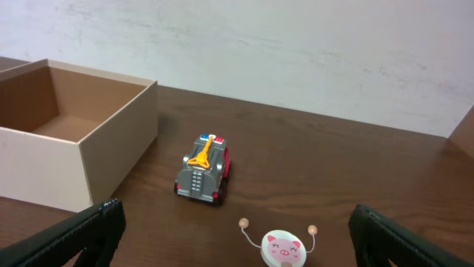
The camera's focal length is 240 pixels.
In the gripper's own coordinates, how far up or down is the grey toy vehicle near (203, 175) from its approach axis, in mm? down by 84 mm
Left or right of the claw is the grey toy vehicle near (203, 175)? left
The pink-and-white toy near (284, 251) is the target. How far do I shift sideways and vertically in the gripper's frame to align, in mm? right by 53 mm, down by 155 mm
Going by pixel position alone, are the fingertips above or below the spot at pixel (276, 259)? above
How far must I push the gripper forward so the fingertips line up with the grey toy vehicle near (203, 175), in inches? roughly 6.0 in
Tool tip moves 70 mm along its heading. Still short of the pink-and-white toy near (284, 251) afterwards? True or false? true
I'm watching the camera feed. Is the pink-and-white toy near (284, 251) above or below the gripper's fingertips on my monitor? below
